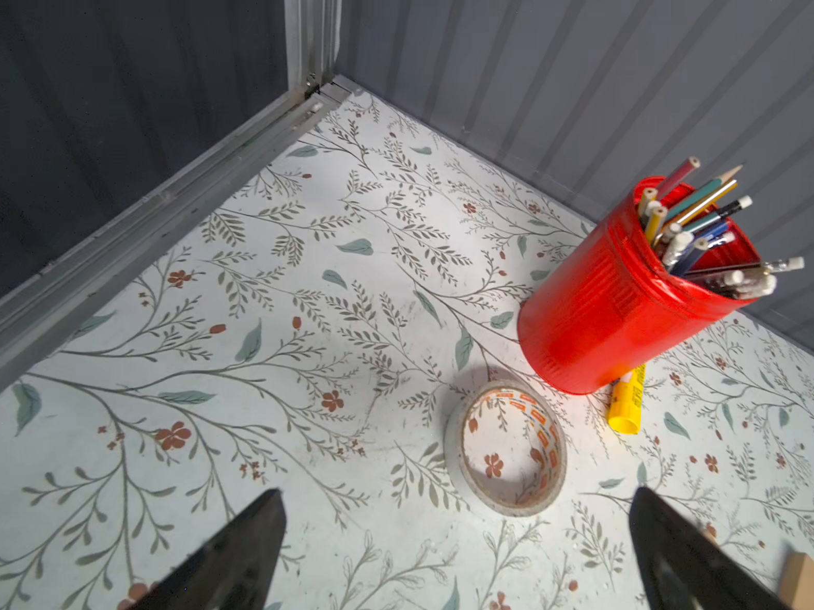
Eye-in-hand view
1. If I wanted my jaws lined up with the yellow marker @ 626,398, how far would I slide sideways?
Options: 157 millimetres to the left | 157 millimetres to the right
157 millimetres to the right
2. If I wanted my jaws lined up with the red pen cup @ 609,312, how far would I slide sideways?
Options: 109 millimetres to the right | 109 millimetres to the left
109 millimetres to the right
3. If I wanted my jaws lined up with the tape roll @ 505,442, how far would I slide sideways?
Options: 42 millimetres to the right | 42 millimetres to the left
42 millimetres to the right
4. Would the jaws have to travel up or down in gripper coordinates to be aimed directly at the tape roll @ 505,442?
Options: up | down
down
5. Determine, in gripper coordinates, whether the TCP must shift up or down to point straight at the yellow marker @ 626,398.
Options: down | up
down
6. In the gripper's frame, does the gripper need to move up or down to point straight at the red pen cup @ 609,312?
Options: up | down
down
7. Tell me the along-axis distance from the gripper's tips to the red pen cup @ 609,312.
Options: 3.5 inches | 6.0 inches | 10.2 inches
6.0 inches
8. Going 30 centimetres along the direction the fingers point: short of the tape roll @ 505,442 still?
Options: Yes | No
No
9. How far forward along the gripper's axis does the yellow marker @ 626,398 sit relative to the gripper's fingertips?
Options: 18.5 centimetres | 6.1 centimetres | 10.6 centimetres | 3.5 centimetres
18.5 centimetres
